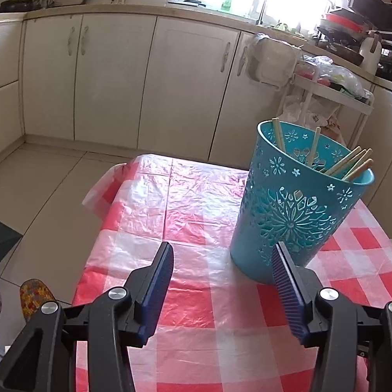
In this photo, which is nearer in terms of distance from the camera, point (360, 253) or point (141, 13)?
point (360, 253)

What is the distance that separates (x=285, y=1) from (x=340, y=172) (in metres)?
1.635

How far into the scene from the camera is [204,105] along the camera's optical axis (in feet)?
3.514

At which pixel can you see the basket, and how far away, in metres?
(301, 202), 0.187 metres

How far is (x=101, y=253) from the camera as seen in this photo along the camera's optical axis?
25.4 cm

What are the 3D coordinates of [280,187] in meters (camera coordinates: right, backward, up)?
(0.071, -0.194, 0.007)

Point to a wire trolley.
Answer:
(331,97)

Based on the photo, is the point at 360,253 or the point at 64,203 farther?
the point at 64,203

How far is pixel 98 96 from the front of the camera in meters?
1.046

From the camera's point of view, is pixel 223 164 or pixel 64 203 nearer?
pixel 64 203

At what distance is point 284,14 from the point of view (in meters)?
1.209

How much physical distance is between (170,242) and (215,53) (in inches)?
36.91

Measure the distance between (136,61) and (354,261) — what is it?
1099 mm

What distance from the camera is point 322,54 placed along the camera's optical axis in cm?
85.7

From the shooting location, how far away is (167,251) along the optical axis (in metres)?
0.114

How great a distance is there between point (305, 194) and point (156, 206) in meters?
0.218

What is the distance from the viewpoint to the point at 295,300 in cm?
7.6

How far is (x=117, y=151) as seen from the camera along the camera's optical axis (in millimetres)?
1230

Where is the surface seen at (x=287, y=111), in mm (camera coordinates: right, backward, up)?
(378, -904, 354)
